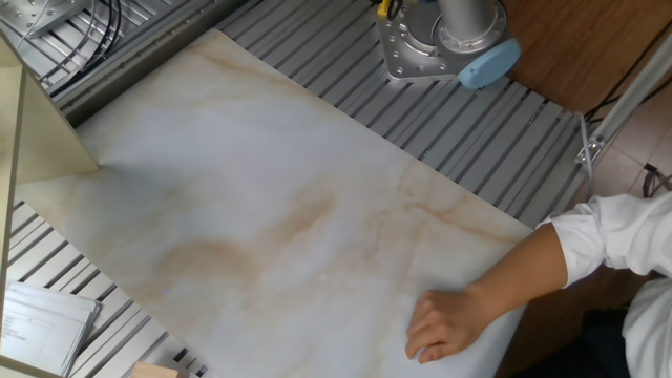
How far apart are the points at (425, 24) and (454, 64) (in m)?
0.114
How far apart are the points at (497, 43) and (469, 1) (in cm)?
13.3
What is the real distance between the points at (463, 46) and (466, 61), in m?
0.035
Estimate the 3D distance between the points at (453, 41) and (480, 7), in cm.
9.3
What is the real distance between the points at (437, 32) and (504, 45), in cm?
13.6
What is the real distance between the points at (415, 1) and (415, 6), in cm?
1.0
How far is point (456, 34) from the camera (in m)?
0.798
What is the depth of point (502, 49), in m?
0.828
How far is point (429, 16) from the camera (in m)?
0.921
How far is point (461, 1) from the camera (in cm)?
71.8
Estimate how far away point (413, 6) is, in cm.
96.4
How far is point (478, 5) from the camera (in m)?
0.732
